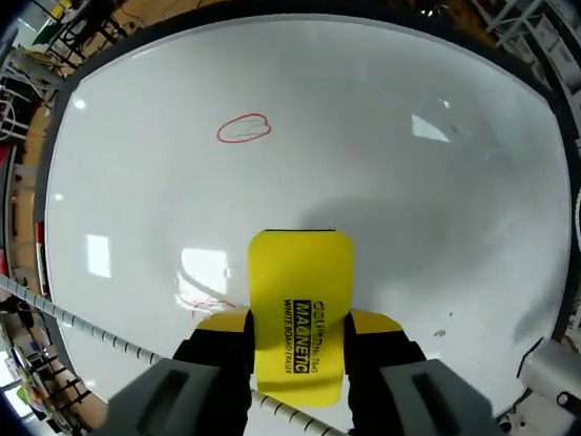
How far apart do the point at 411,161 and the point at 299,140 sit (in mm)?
92

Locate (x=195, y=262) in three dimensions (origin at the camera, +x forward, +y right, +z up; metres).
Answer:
(0.168, -0.078, -0.036)

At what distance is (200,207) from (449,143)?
8.80 inches

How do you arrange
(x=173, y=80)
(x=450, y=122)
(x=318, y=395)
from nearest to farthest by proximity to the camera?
(x=318, y=395)
(x=450, y=122)
(x=173, y=80)

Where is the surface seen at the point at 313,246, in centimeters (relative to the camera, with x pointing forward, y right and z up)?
(9.3, 1.0, -1.2)

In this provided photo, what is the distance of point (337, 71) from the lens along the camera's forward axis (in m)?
0.163

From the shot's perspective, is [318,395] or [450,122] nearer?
[318,395]

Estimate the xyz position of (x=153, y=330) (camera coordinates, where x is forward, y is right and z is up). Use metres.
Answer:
(0.171, -0.139, -0.113)

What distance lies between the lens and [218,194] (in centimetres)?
16.8

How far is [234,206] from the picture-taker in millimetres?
167

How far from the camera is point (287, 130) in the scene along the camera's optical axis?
165mm

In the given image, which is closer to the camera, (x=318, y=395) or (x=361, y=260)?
(x=318, y=395)

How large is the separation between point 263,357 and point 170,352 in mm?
151

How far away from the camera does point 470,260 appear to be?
14.9 cm

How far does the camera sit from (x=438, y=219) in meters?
0.153

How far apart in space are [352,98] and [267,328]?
0.581 ft

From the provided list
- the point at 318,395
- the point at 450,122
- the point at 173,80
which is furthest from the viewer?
the point at 173,80

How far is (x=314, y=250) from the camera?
0.093 m

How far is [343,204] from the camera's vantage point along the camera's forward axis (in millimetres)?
160

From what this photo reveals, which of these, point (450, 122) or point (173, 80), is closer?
point (450, 122)

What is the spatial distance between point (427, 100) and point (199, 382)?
0.243 meters

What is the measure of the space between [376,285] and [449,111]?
6.91 inches

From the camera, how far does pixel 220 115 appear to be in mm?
170
